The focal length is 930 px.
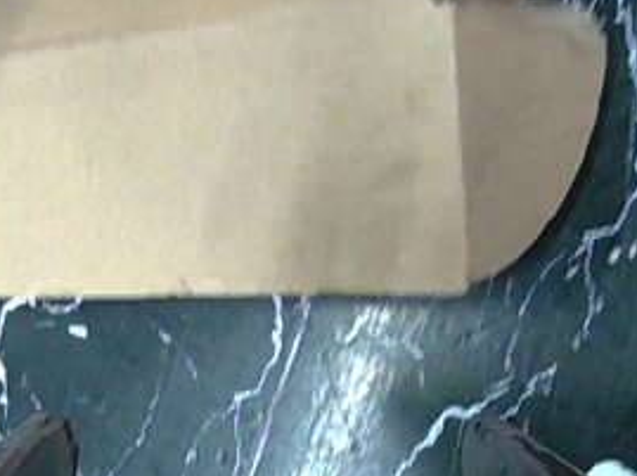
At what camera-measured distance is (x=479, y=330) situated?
198 mm

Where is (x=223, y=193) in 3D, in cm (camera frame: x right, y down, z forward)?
(-1.7, -0.8, 17.1)

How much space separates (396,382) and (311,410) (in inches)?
0.86

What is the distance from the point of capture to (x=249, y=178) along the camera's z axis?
0.552 feet

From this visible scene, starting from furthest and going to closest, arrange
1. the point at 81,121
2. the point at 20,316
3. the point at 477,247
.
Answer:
1. the point at 20,316
2. the point at 81,121
3. the point at 477,247

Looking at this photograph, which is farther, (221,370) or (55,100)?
(221,370)

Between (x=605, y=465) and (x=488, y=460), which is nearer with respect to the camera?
(x=488, y=460)

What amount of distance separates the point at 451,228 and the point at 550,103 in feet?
0.100

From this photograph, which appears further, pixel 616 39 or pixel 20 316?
pixel 20 316

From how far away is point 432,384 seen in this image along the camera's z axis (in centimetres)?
20.1

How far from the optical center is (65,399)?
0.788ft

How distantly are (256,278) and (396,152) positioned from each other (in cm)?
3.6

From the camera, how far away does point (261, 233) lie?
0.170 m

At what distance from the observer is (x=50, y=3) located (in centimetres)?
18.5

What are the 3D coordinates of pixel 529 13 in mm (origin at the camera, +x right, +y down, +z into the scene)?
(36, -38, 164)

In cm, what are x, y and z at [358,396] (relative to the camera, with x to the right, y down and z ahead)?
(0.9, 3.6, 20.7)

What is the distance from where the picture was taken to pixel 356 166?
0.524 feet

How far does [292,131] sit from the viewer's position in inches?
6.44

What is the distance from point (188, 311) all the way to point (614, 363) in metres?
0.100

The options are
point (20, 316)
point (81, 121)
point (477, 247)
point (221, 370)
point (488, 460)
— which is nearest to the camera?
point (488, 460)

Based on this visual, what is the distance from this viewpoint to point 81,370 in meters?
0.239
